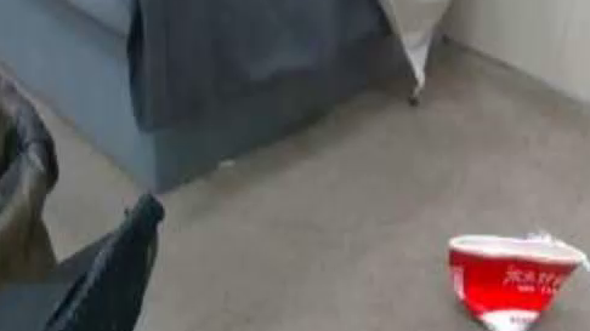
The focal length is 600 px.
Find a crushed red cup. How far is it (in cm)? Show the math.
Position in the image: (510, 279)
Edge pixels: (453, 286), (561, 286)
Size in the image = 561 - 453 = 108 px
Real size ≈ 13.1 cm
Distance from the camera = focal length * real size / size in the image = 600 * 13.1 / 108 = 72.8 cm
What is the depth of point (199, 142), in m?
0.837
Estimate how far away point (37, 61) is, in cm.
92.1
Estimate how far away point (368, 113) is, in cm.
106.4
